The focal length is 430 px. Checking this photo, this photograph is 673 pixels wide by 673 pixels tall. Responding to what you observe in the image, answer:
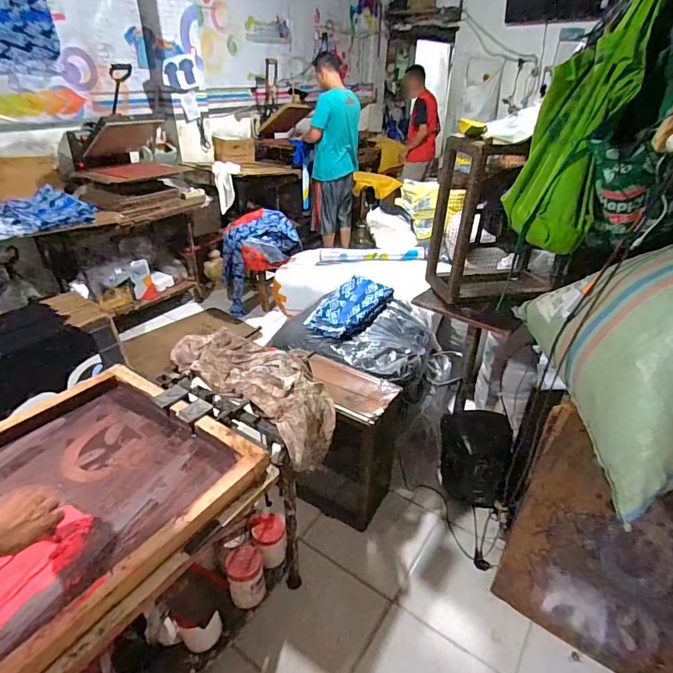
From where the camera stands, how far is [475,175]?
1.475m

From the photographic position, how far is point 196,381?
4.143 ft

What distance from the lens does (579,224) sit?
1.065 meters

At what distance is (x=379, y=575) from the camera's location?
61.41 inches

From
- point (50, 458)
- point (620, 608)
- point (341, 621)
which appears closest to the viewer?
point (50, 458)

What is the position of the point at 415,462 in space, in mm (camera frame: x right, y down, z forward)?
(350, 558, 1917)

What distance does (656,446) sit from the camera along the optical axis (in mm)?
820

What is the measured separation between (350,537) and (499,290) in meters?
1.136

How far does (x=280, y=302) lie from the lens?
2652 millimetres

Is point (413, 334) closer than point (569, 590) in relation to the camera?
No

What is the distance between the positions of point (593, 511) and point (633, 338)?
0.577 metres

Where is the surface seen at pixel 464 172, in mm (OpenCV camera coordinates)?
(459, -587, 1549)

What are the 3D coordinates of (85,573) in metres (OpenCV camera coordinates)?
(-0.457, 0.430, 0.786)

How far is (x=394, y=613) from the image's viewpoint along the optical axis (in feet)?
4.758

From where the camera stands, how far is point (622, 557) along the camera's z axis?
118.3cm

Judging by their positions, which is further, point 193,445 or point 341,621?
point 341,621

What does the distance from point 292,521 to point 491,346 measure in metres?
1.291

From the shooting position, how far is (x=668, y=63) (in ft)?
3.294

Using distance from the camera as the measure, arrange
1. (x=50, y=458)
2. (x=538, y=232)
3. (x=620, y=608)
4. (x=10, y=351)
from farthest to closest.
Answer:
(x=10, y=351) > (x=620, y=608) > (x=538, y=232) > (x=50, y=458)

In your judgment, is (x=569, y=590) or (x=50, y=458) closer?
(x=50, y=458)

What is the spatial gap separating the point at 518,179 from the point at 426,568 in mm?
1356

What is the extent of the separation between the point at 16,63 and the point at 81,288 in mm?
1133

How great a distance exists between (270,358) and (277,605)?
85.8 cm
